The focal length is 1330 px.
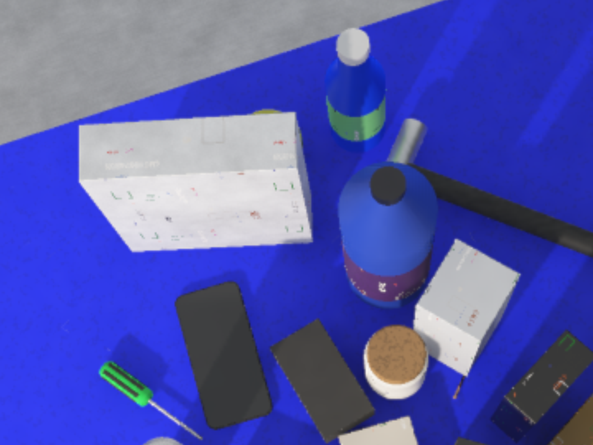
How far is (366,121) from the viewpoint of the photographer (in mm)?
1360

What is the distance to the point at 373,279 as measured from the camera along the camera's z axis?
128.1 cm

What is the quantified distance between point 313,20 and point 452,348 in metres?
1.024

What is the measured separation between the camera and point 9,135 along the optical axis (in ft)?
7.162

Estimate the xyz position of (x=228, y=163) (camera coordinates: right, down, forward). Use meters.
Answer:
(-0.061, -0.052, 1.183)

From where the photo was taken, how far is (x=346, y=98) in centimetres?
130.9

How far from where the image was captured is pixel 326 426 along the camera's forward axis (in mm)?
1336

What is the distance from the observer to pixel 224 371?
1.392 meters

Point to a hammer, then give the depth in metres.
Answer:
[536,220], 1.396 metres

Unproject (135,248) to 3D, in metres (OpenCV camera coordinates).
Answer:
(-0.172, 0.027, 1.426)

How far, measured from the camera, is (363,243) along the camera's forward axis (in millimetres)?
1179

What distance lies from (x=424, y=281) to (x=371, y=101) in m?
0.193

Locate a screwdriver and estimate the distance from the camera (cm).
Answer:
[134, 389], 138.1 cm

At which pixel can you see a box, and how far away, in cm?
(542, 386), 120.3 cm

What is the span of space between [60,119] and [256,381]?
0.932 m

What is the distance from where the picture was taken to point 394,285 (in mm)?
1299
